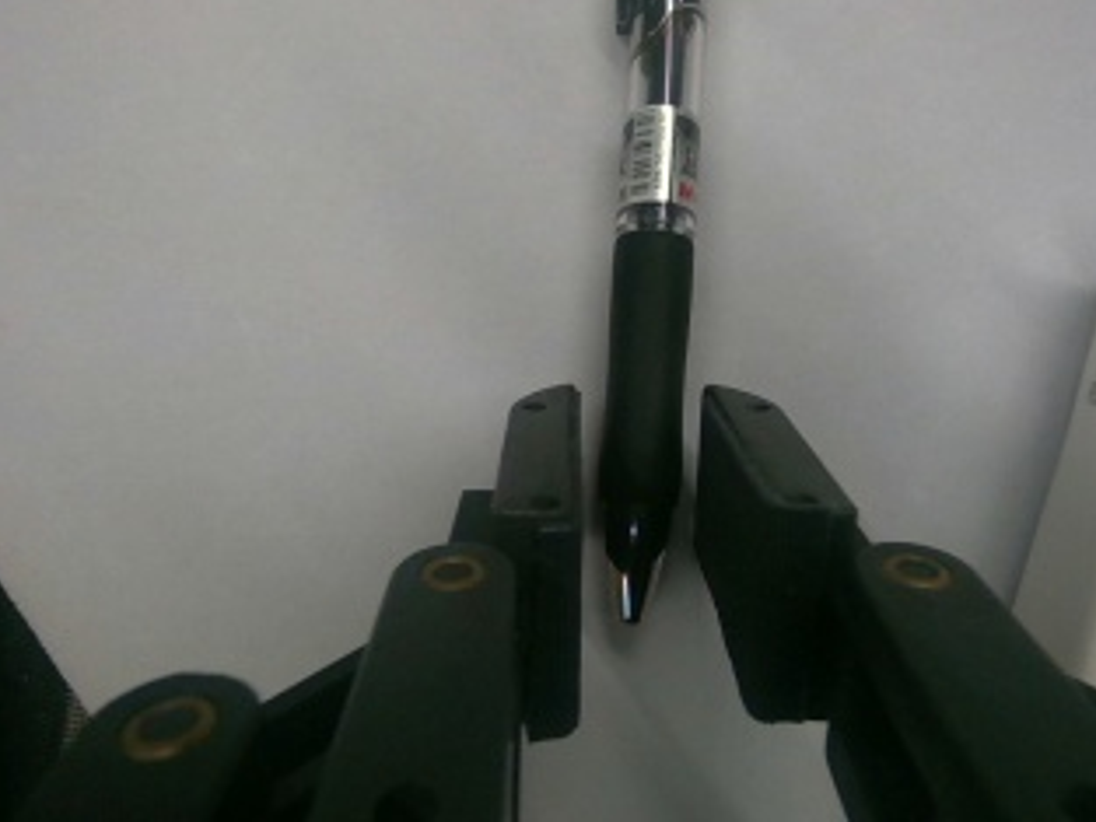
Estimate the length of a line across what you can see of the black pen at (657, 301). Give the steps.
Real size ≈ 1.0 cm
Endpoints: (613, 300), (687, 303)
Apparent size = √((687 - 613)² + (303 - 300)²) = 74 px
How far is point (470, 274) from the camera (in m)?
0.12
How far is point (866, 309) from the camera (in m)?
0.12
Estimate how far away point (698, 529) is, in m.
0.10
